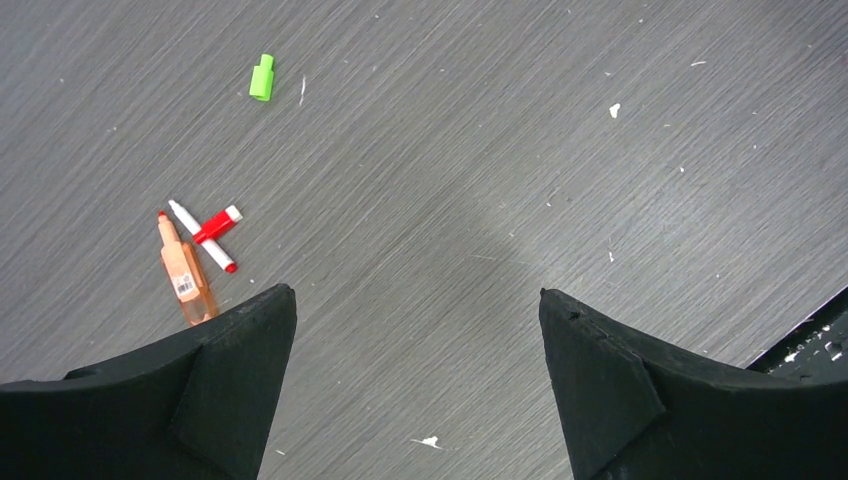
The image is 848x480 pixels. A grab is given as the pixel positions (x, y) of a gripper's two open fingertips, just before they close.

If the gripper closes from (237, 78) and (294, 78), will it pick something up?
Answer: Yes

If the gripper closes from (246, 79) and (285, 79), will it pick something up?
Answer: Yes

